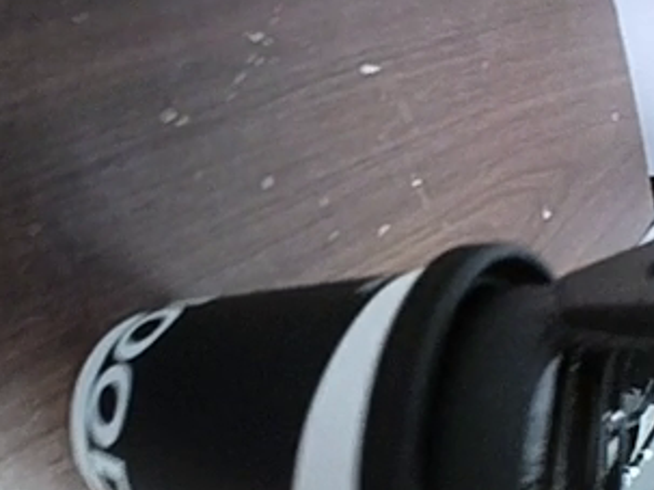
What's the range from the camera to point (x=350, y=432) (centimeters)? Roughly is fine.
Roughly 11 centimeters from the viewpoint.
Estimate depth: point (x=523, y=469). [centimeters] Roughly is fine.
10 centimeters, roughly.
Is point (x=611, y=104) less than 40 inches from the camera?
yes
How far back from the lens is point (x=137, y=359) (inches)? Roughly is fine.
It's 6 inches away.
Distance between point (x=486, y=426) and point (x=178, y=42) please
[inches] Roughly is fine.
Best guess: 6 inches.
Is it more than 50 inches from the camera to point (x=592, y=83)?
no
